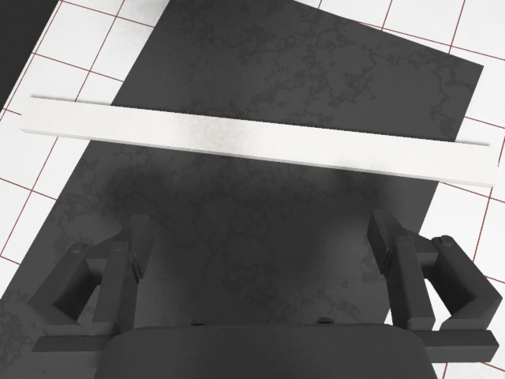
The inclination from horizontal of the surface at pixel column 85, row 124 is 0°.
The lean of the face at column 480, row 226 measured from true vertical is 90°.
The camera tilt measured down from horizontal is 77°.
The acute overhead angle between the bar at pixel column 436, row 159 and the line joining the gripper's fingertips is 9°.
